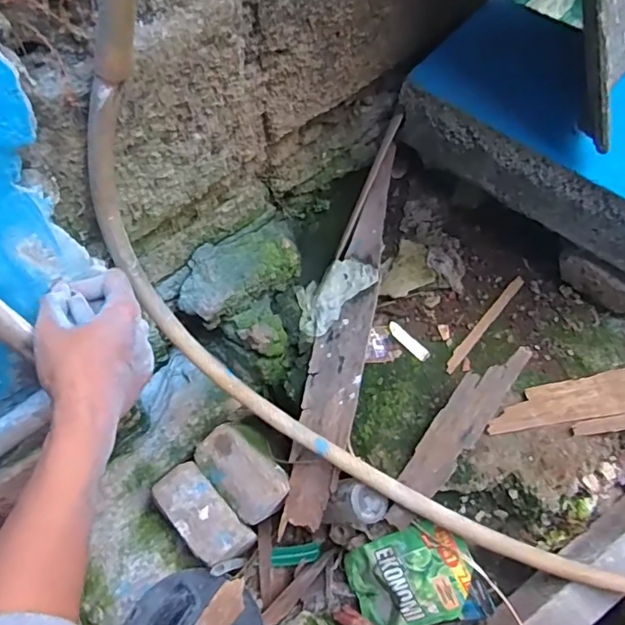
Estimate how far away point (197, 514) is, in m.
0.556
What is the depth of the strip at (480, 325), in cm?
63.2
